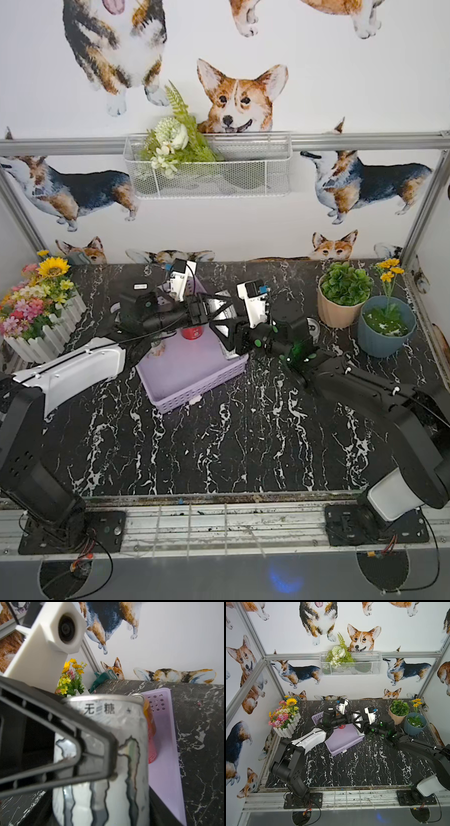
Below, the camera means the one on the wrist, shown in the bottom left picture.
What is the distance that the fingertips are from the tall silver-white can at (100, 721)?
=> Approximately 60 mm.
